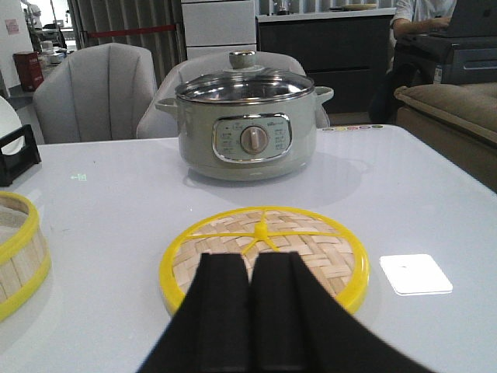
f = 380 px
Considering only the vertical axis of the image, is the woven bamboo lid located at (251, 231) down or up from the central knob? down
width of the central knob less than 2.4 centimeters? no
